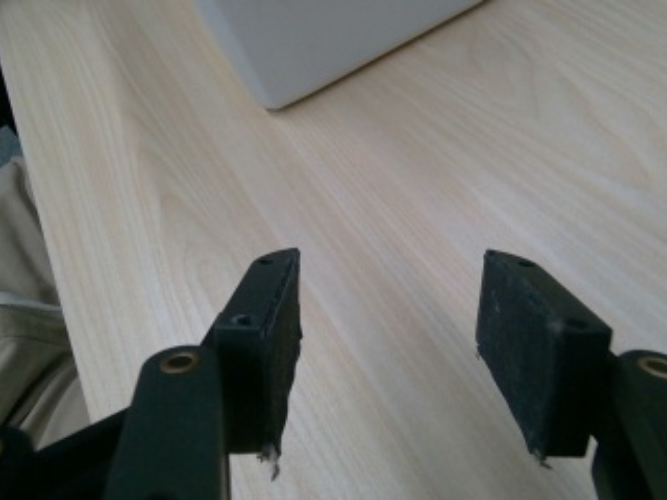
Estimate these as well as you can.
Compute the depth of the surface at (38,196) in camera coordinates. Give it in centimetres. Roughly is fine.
26 centimetres
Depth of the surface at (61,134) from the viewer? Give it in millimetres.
286 millimetres
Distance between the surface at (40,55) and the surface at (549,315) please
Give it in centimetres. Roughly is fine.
39 centimetres
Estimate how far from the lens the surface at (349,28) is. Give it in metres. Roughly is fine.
0.21 metres
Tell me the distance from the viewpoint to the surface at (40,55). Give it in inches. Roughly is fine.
13 inches
